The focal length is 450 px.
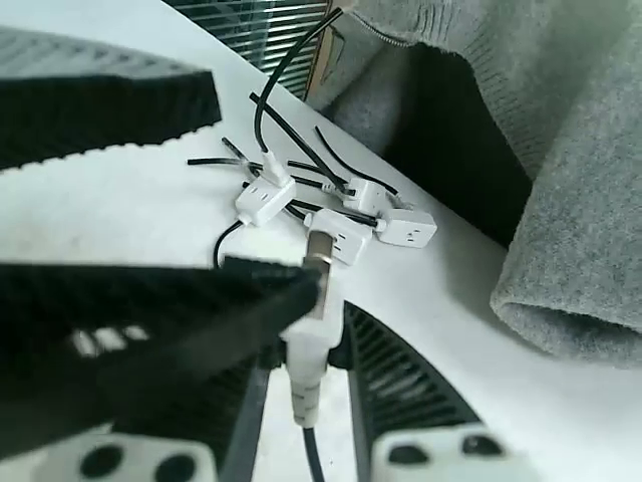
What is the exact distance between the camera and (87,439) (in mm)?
72

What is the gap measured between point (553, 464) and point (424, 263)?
17.8 centimetres

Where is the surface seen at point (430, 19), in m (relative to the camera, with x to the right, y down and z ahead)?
(0.079, -0.172, 0.352)

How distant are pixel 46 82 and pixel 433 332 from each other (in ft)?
1.074

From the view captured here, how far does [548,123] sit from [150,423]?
14.68 inches

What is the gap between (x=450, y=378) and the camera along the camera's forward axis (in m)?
0.333

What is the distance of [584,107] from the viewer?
0.989 feet

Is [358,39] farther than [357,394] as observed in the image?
Yes

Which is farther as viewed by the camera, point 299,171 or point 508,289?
point 299,171

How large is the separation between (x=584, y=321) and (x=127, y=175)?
0.377 m

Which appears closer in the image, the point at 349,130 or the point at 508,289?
the point at 508,289

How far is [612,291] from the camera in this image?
293 millimetres

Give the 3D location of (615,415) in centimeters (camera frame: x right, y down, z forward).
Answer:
(22.8, 13.8, 36.0)

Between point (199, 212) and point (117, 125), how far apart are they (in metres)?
0.290

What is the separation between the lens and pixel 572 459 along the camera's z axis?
0.321m

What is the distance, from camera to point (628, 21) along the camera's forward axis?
27.5cm

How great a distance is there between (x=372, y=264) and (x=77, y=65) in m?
0.323

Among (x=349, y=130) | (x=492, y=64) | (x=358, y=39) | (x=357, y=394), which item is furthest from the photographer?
(x=349, y=130)

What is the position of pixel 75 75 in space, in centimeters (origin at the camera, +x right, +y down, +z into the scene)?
(-4.2, -2.8, 7.5)

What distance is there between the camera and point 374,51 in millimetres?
474

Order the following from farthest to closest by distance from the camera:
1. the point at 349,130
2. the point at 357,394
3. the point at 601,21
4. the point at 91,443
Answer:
the point at 349,130 → the point at 601,21 → the point at 357,394 → the point at 91,443

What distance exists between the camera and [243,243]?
357mm

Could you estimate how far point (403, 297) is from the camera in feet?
1.222
